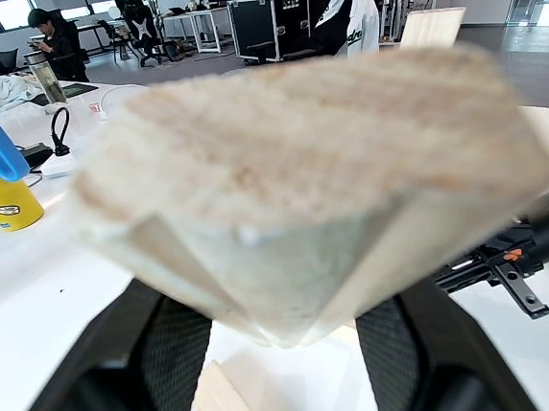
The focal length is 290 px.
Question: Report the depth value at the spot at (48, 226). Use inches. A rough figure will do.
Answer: 19

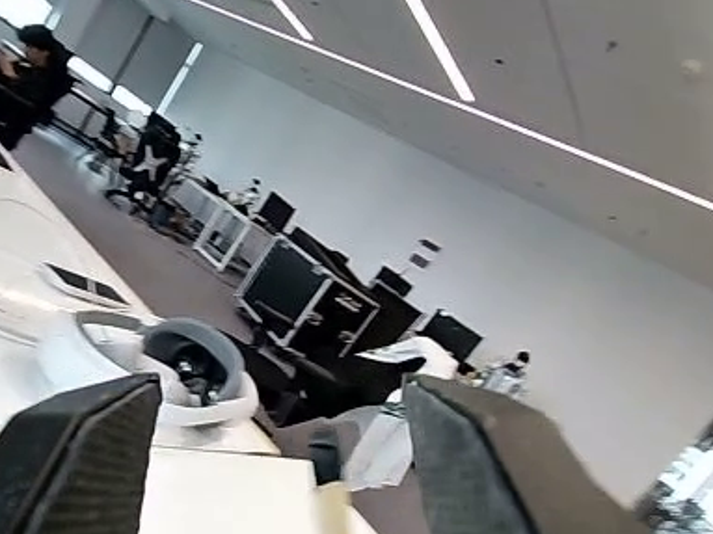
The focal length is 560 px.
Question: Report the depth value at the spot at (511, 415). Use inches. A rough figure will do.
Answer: 3

